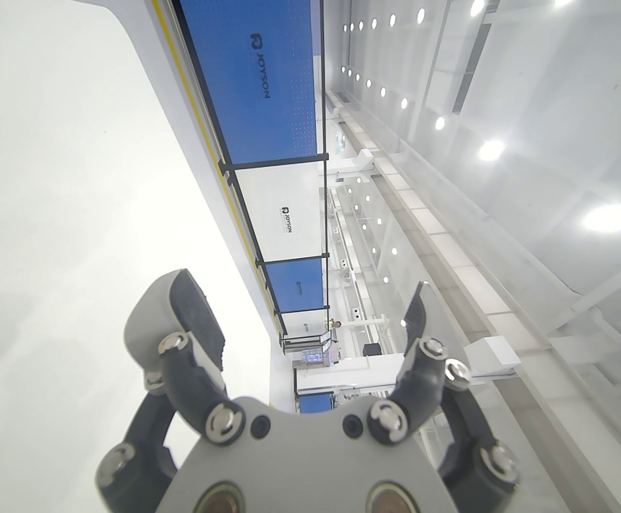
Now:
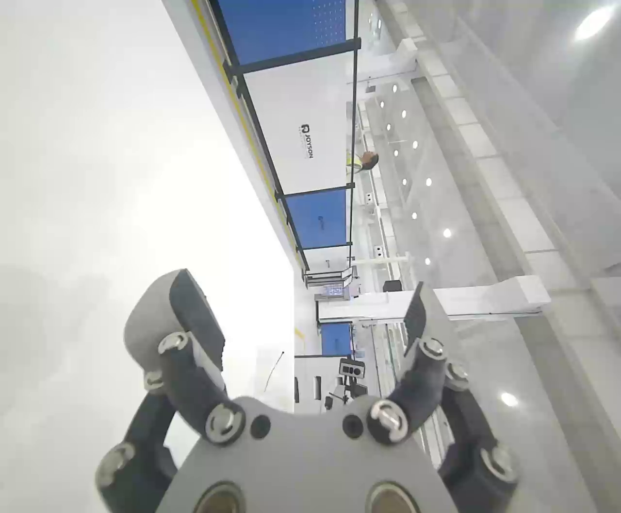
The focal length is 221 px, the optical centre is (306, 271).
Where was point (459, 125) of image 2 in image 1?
[411, 209]
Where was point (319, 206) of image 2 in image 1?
[298, 272]
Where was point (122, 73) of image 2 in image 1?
[157, 213]
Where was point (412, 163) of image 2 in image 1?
[379, 235]
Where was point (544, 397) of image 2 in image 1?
[534, 464]
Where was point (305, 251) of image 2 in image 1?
[283, 315]
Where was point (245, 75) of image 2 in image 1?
[236, 170]
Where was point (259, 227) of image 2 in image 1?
[242, 303]
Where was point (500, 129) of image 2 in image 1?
[445, 212]
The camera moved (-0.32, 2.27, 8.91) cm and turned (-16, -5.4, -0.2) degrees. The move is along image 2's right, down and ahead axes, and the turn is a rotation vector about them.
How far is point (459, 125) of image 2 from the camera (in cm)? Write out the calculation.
In image 1: (411, 209)
Lens distortion: small
With the camera's turn undone = (411, 209) rotated by (16, 5.4, 0.2) degrees = (455, 129)
Shift in x = 455 − 459 = -4 px, too small to triangulate
Depth ≈ 340.8 cm
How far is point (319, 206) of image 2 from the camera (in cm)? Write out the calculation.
In image 1: (298, 272)
Lens distortion: small
With the camera's turn undone = (298, 272) rotated by (16, 5.4, 0.2) degrees = (319, 209)
Shift in y = 209 − 206 = 3 px, too small to triangulate
Depth ≈ 305.2 cm
